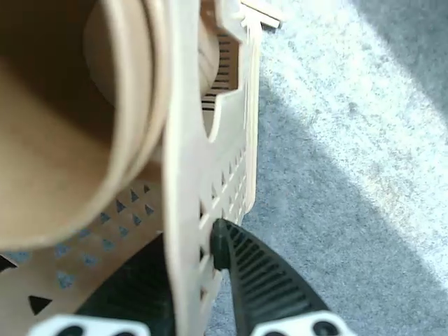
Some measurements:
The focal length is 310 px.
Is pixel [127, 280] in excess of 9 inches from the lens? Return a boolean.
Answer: False
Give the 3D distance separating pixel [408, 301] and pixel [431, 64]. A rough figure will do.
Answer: Around 8 inches.
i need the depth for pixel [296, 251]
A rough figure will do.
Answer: Around 11 inches.
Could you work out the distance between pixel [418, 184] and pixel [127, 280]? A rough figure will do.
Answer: Around 10 inches.
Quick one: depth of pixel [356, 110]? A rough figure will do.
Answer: Around 10 inches.
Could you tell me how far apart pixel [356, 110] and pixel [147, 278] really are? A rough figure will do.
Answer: Around 8 inches.
